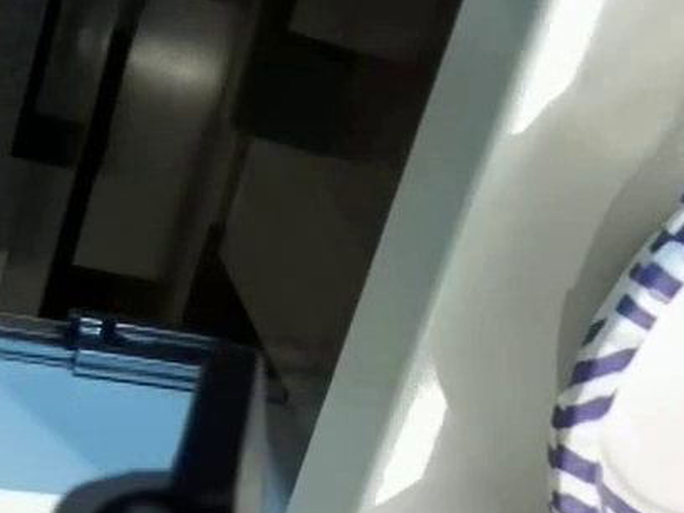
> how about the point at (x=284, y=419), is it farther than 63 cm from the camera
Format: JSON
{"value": false}
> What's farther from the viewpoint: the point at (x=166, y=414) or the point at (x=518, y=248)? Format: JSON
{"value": "point at (x=166, y=414)"}
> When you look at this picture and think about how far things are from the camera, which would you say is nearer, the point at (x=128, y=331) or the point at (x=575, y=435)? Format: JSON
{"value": "point at (x=575, y=435)"}
